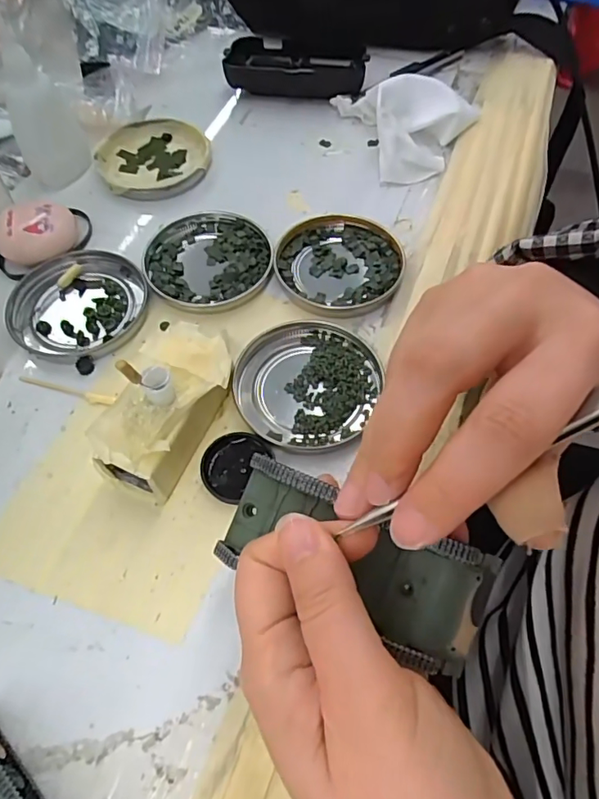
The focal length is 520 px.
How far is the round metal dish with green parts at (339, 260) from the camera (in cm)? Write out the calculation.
Edges: (274, 266), (404, 266)
Actual span ≈ 8.1 cm
Apparent span = 404 − 274 = 130 px
Depth = focal length × actual span ÷ apparent span = 520 × 8.1 ÷ 130 = 32.4 cm
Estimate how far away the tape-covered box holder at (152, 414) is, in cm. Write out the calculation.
Edges: (200, 329), (112, 481)
Actual span ≈ 8.5 cm
Apparent span = √((200 − 112)² + (481 − 329)²) = 176 px
Depth = focal length × actual span ÷ apparent span = 520 × 8.5 ÷ 176 = 25.1 cm
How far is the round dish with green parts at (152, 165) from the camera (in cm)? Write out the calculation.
Edges: (94, 159), (211, 159)
Actual span ≈ 8.5 cm
Apparent span = 211 − 94 = 117 px
Depth = focal length × actual span ÷ apparent span = 520 × 8.5 ÷ 117 = 37.8 cm
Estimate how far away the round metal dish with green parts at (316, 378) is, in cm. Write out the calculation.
Edges: (232, 386), (383, 386)
Actual span ≈ 8.1 cm
Apparent span = 383 − 232 = 151 px
Depth = focal length × actual span ÷ apparent span = 520 × 8.1 ÷ 151 = 27.9 cm
